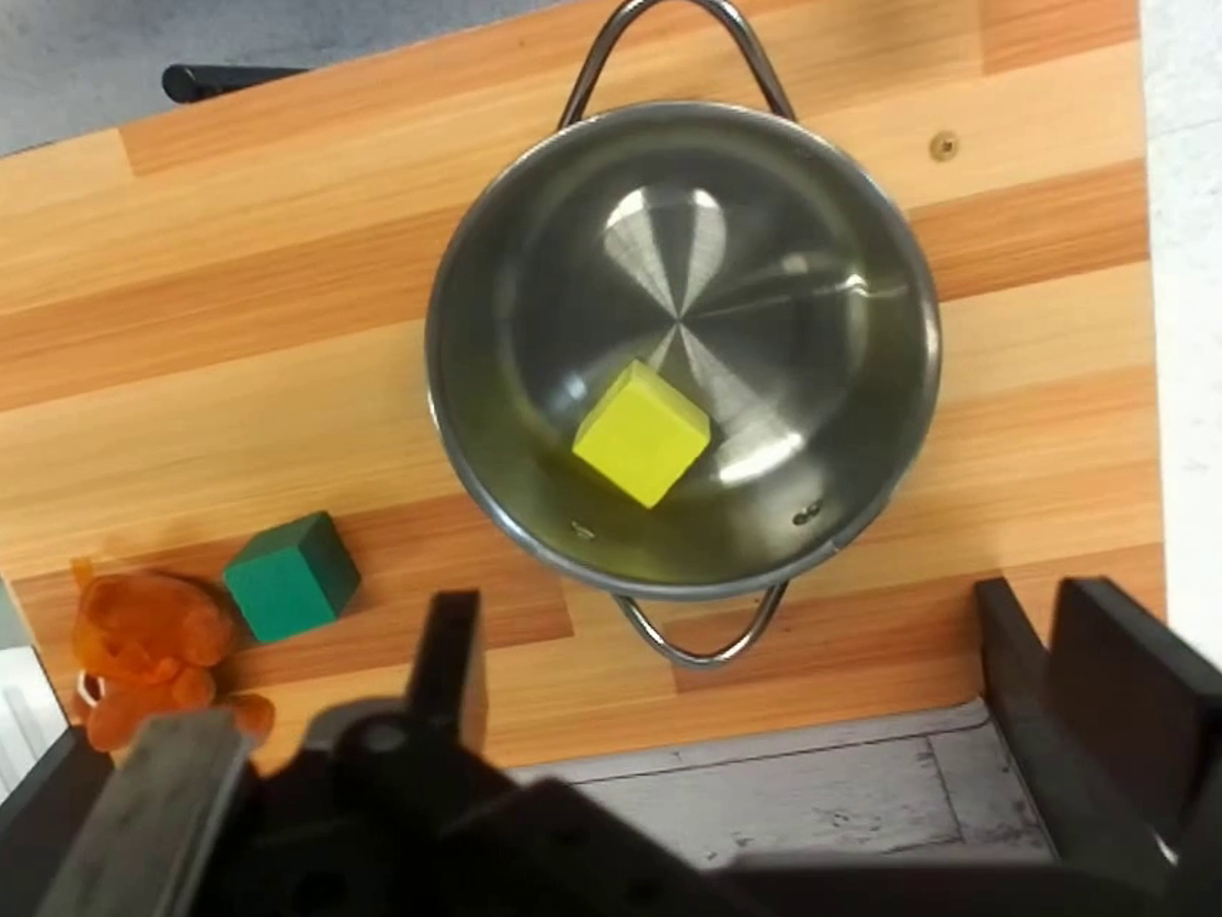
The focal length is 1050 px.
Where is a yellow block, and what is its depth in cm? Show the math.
Pixel: (643, 432)
Opposite edges: (608, 478), (679, 391)
Size in the image = √((679 − 608)² + (478 − 391)²) = 112 px
Real size ≈ 3.2 cm
Depth = focal length × real size / size in the image = 1050 × 3.2 / 112 = 30.0 cm
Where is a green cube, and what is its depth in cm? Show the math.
Pixel: (291, 576)
Opposite edges: (237, 607), (347, 552)
Size in the image = √((347 − 237)² + (607 − 552)²) = 123 px
Real size ≈ 3.8 cm
Depth = focal length × real size / size in the image = 1050 × 3.8 / 123 = 32.4 cm
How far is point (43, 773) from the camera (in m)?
0.37
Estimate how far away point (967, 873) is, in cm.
9.4
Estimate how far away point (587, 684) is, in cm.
36.6
